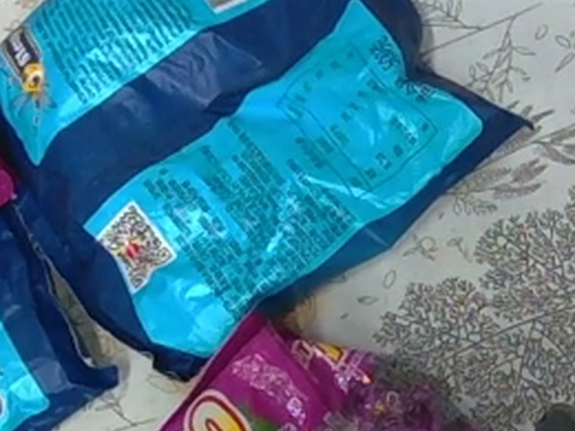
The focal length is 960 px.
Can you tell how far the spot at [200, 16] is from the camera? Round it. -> 39 cm.
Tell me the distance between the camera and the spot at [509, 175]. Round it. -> 37 cm.
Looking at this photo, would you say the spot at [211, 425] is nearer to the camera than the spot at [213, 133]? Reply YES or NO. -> YES.
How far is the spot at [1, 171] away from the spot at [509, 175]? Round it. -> 21 cm.
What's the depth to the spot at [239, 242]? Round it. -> 36 cm.
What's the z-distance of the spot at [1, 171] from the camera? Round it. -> 41 cm.
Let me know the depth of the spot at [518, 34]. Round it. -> 39 cm.
